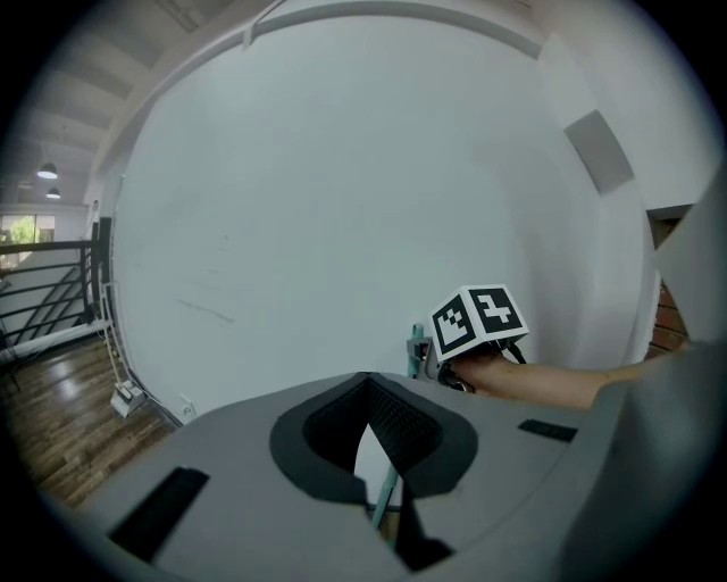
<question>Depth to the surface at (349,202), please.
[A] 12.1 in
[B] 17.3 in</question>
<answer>A</answer>
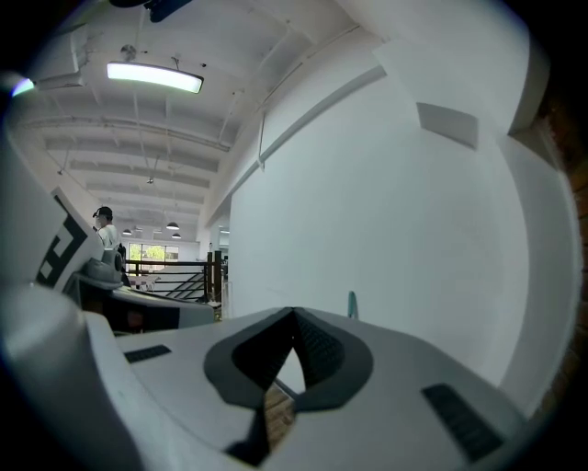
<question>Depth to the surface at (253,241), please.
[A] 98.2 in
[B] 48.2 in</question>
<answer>B</answer>
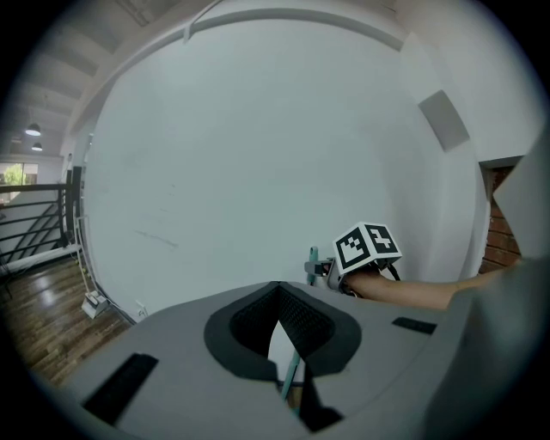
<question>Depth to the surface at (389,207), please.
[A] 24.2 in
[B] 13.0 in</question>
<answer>B</answer>
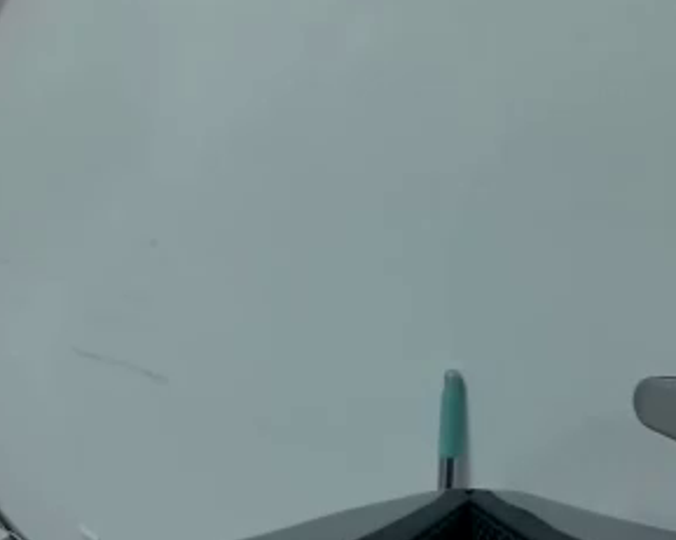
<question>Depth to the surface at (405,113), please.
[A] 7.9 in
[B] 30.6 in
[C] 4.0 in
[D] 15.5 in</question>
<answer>D</answer>
